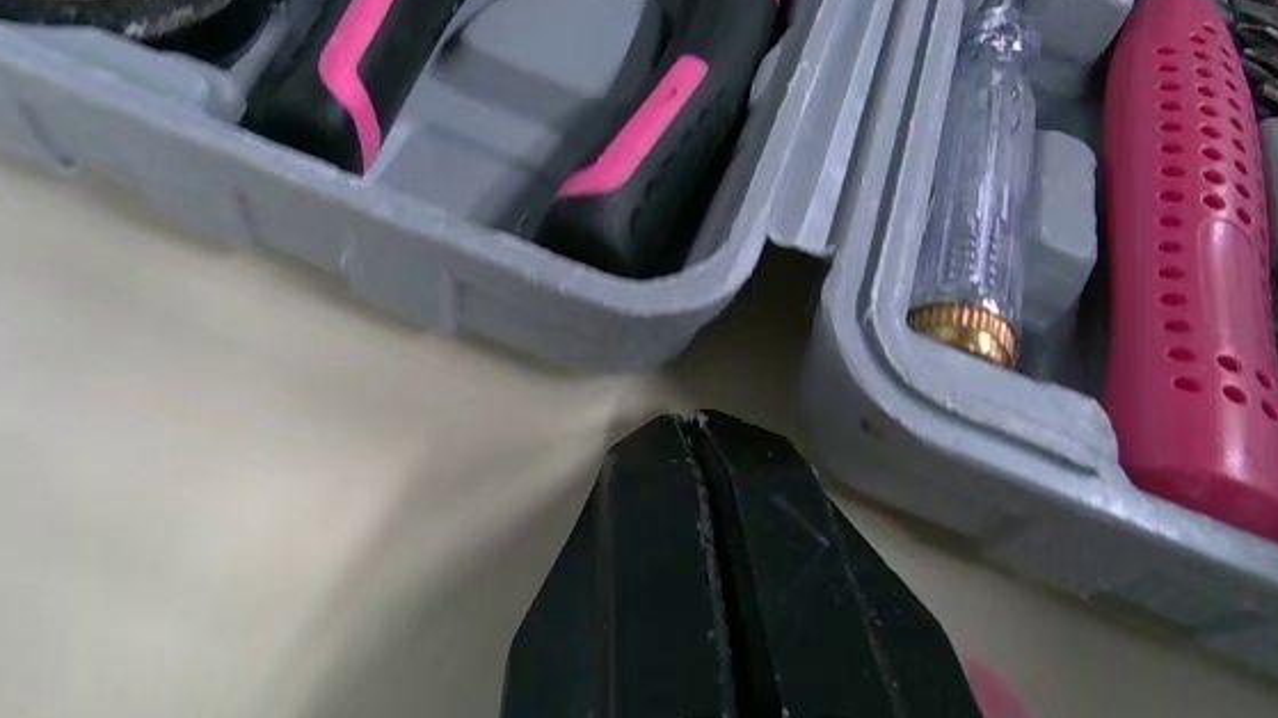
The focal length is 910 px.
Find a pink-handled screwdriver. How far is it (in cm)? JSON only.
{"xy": [1208, 241], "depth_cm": 11.3}
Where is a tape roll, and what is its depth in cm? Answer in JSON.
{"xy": [126, 17], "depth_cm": 9.8}
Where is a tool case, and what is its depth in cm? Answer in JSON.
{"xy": [446, 275], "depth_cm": 9.2}
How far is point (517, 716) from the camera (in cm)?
6.0
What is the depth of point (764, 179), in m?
0.10
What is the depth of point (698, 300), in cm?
8.9
